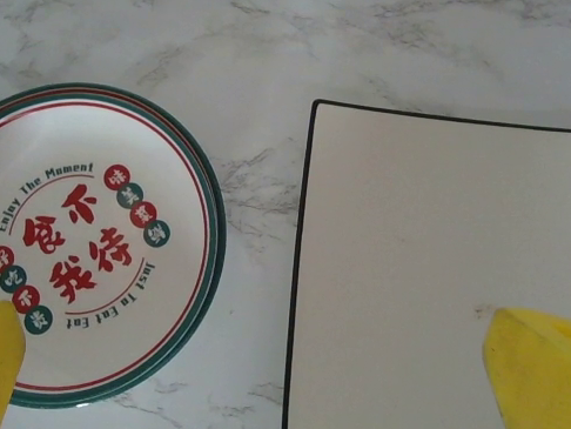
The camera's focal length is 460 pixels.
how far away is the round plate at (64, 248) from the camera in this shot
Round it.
That's 11 inches.
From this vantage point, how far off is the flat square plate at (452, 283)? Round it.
That's 13 inches.
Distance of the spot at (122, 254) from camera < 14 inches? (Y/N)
Y
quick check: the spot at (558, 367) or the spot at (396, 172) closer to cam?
That would be the spot at (558, 367).
